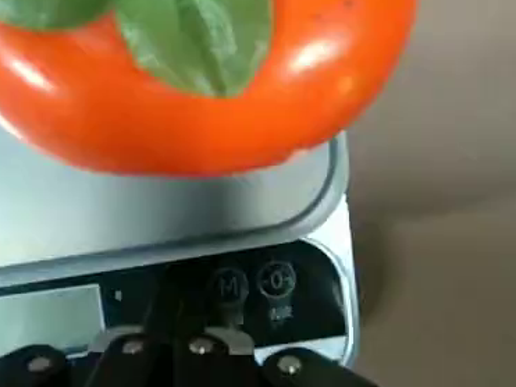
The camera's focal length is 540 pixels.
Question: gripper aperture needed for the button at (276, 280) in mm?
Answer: 11 mm

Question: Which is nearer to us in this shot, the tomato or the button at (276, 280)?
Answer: the tomato

